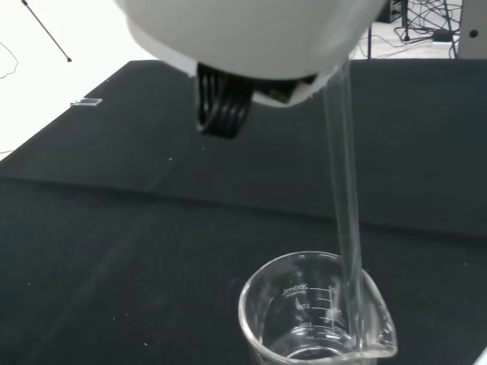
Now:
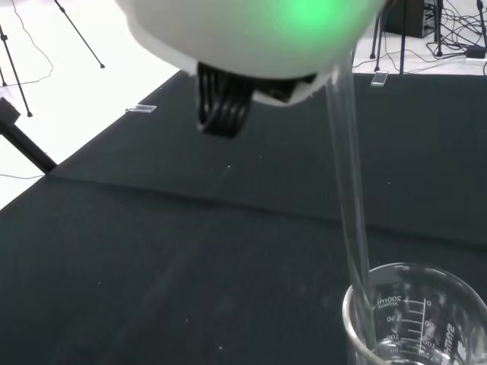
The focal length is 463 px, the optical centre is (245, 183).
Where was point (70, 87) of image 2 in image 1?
[36, 82]
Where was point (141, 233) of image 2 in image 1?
[75, 231]
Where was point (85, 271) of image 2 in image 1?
[14, 272]
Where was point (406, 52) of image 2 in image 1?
[374, 38]
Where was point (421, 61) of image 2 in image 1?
[389, 47]
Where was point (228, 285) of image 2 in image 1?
[158, 280]
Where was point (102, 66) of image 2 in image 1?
[69, 60]
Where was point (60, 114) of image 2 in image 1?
[26, 111]
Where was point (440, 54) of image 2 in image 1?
[407, 38]
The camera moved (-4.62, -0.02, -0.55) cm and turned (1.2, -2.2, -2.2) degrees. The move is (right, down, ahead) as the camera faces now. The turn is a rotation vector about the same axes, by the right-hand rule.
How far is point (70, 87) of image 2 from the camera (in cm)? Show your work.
Match in image 1: (36, 82)
Lens distortion: small
Corrected for the turn = (36, 82) rotated by (-1.2, 2.2, 2.2) degrees = (62, 86)
Parallax in x = 62 - 70 = -8 px, too small to triangulate
Depth by eye ≈ 295.2 cm
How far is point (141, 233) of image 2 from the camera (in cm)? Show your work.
Match in image 1: (75, 231)
Lens distortion: small
Corrected for the turn = (75, 231) rotated by (-1.2, 2.2, 2.2) degrees = (93, 234)
Parallax in x = 93 - 141 = -48 px
Pixels from centre = 93 - 245 = -152 px
Depth = (focal length · move right - pixels from centre · move ahead) / parallax = (463 · (-4.62) - (-152) · (-0.55)) / (-48) = (-2139.06 - 83.6) / (-48) = -2222.66 / (-48) = 46.3 cm
